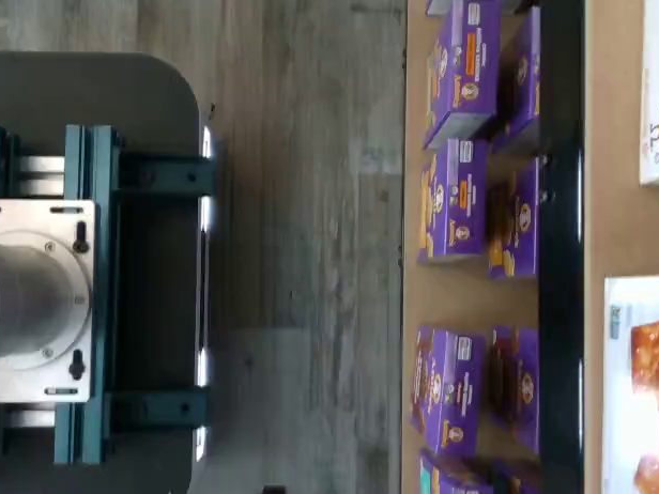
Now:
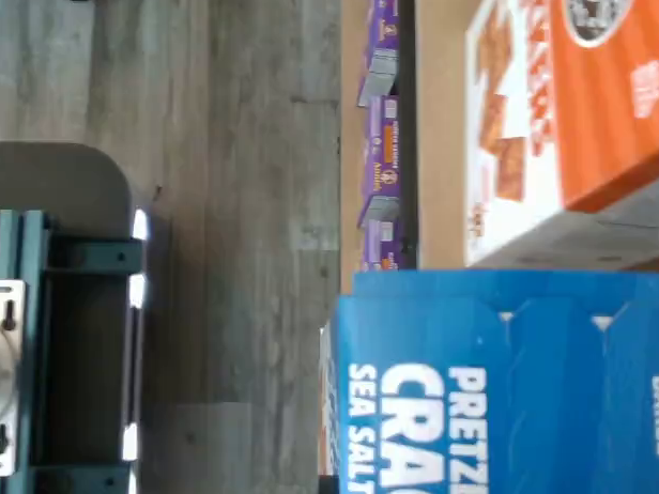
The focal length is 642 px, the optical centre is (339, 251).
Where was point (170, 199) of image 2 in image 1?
[225, 118]
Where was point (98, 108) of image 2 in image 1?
[147, 17]
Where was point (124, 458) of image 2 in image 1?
[197, 383]
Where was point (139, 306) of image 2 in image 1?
[206, 228]
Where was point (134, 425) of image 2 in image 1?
[204, 350]
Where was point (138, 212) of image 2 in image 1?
[205, 130]
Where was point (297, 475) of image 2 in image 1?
[357, 400]
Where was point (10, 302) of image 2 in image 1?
[81, 223]
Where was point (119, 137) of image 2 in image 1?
[170, 49]
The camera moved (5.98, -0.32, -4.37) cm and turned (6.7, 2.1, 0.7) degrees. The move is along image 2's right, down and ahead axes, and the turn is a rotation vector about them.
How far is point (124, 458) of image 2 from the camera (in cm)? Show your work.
Same point in image 1: (197, 383)
Lens distortion: small
With the camera's turn undone = (197, 383) rotated by (-6.7, -2.1, -0.7) degrees = (169, 467)
Disparity in x = 169 - 124 = 45 px
Pixels from centre = 169 - 339 = -170 px
Depth = (focal length × move right - pixels from centre × move ahead) / disparity = (642 × 5.98 - (-170) × (-4.37)) / 45 = (3839.16 - 742.9) / 45 = 3096.26 / 45 = 68.8 cm
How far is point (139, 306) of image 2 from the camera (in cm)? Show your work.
Same point in image 1: (206, 228)
Lens distortion: small
With the camera's turn undone = (206, 228) rotated by (-6.7, -2.1, -0.7) degrees = (181, 305)
Disparity in x = 181 - 139 = 42 px
Pixels from centre = 181 - 339 = -158 px
Depth = (focal length × move right - pixels from centre × move ahead) / disparity = (642 × 5.98 - (-158) × (-4.37)) / 42 = (3839.16 - 690.46) / 42 = 3148.7 / 42 = 75.0 cm
